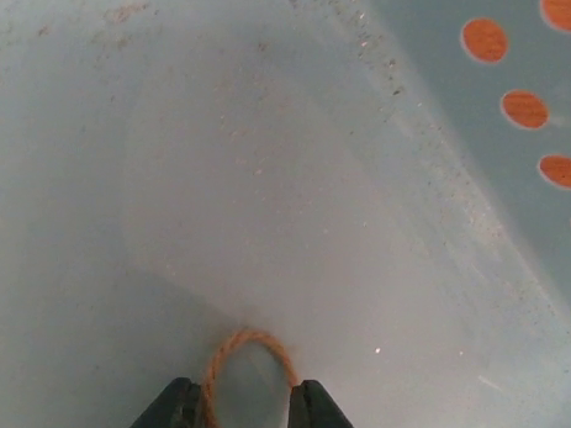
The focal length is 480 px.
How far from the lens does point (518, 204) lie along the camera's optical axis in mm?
109

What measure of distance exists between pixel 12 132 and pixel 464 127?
87 millimetres

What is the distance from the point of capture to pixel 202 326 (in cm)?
9.2

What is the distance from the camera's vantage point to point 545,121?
9.0 cm

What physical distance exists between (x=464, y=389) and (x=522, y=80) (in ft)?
0.230

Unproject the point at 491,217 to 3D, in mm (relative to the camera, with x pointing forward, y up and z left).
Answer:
(115, -1, -47)

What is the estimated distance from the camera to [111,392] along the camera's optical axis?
0.282 ft

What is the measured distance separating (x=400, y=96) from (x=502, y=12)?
0.088 feet

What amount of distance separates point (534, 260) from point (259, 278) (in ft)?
0.222

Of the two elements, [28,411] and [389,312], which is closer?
[28,411]

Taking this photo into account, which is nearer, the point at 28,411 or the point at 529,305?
the point at 28,411

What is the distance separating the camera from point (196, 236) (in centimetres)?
9.1

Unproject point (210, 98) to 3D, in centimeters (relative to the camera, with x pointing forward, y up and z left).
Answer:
(9.0, 2.2, 1.4)

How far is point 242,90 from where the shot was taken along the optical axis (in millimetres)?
93

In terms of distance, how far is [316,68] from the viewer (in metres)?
0.098

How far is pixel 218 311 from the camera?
93 millimetres

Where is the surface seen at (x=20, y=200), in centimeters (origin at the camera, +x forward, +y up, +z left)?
(7.9, 0.2, 4.6)

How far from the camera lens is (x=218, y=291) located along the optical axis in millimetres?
93

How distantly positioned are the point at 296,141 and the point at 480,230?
49mm
